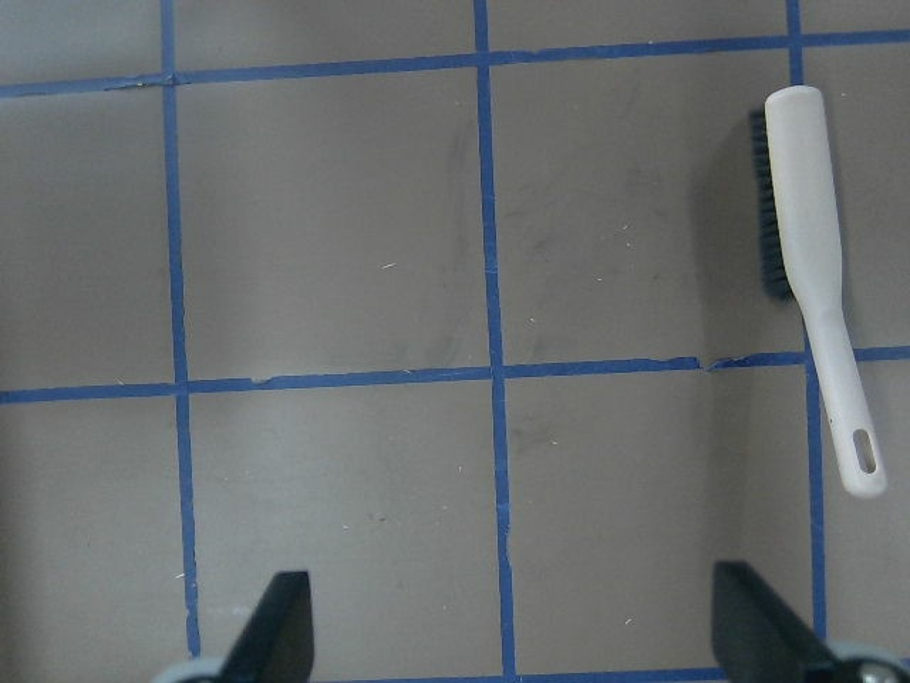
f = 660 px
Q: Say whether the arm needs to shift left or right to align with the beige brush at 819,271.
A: right
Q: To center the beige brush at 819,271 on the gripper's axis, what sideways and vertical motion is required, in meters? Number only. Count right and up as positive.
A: (0.231, 0.077)
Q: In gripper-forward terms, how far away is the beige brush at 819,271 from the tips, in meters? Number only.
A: 0.298
